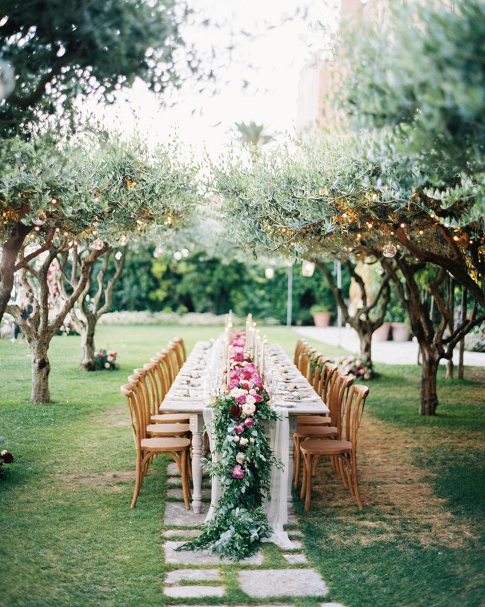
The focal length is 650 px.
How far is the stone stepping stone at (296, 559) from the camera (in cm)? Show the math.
Edges: (284, 559), (306, 558)
True span ≈ 16.4 cm
Span in the image = √((306 - 284)² + (559 - 558)²) = 22 px
Depth = focal length × true span / span in the image = 650 × 16.4 / 22 = 484.5 cm
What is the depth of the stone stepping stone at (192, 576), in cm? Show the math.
Edges: (165, 578), (219, 574)
True span ≈ 38.4 cm
Span in the image = √((219 - 165)² + (578 - 574)²) = 54 px
Depth = focal length × true span / span in the image = 650 × 38.4 / 54 = 462.2 cm
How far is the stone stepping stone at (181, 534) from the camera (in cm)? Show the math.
Edges: (161, 534), (200, 533)
True span ≈ 32.6 cm
Span in the image = √((200 - 161)² + (534 - 533)²) = 39 px
Depth = focal length × true span / span in the image = 650 × 32.6 / 39 = 543.3 cm
